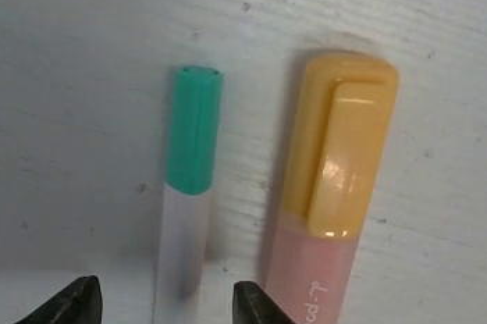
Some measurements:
How far should the jaws open to grab the green lid located at <199, 85>, in cm? The width of the green lid located at <199, 85> is 1.1 centimetres.
Give me a length estimate for the green lid located at <199, 85>. (Unit: cm) The maximum extent of the green lid located at <199, 85> is roughly 3.2 centimetres.
How far back from the lens is the green lid located at <199, 85>, in cm? The z-distance from the camera to the green lid located at <199, 85> is 13.2 centimetres.
